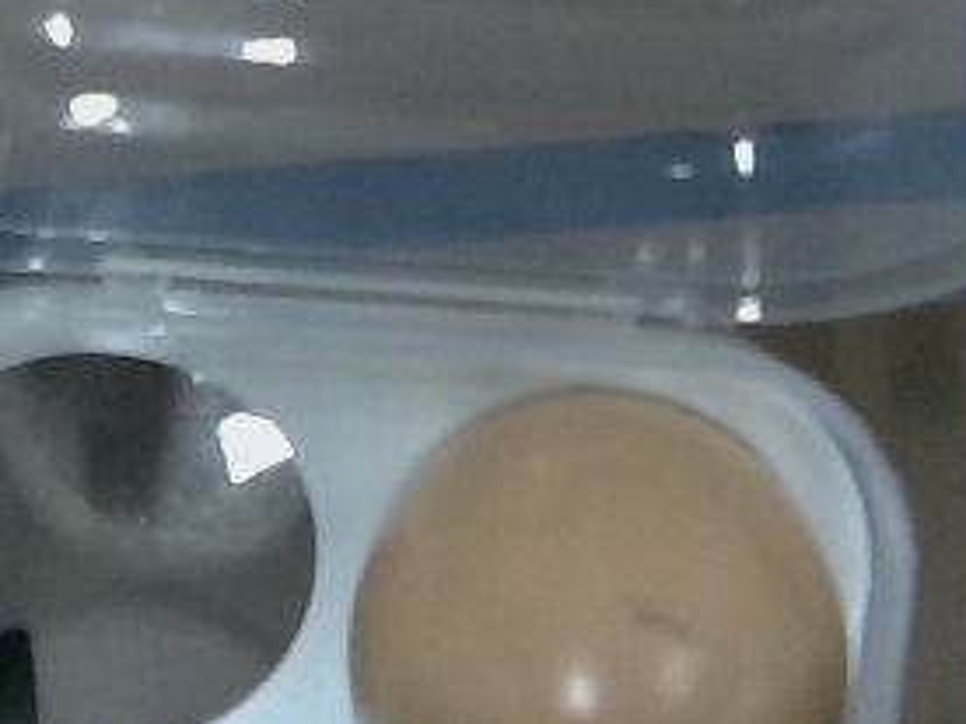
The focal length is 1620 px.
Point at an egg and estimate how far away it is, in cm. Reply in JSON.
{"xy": [596, 610], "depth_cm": 12.8}
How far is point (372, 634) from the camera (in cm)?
14.1
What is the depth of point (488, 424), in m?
0.15
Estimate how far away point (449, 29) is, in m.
0.17
